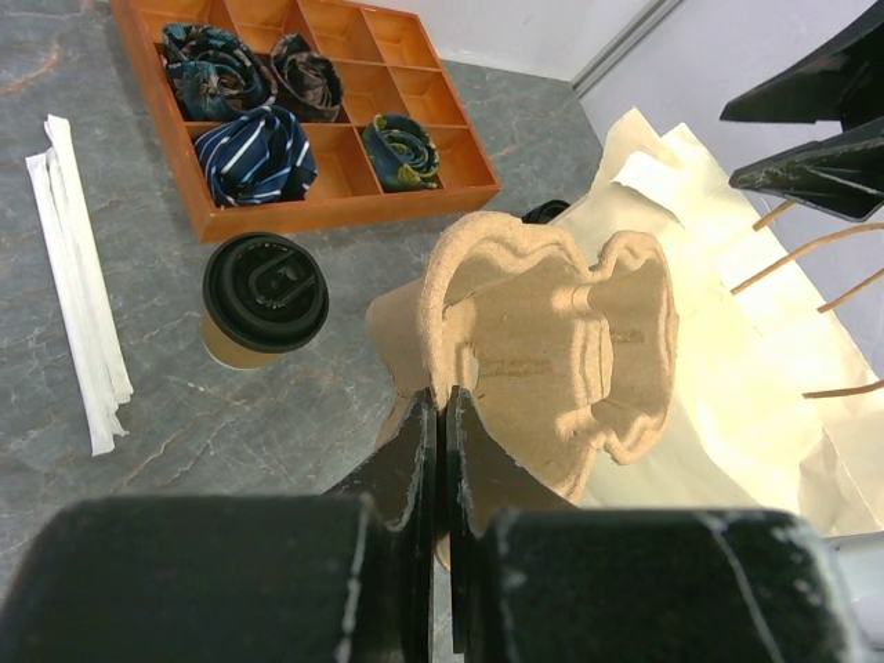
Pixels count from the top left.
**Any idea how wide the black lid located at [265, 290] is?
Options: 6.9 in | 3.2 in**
3.2 in

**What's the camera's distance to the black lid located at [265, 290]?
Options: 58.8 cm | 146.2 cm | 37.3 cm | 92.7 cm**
37.3 cm

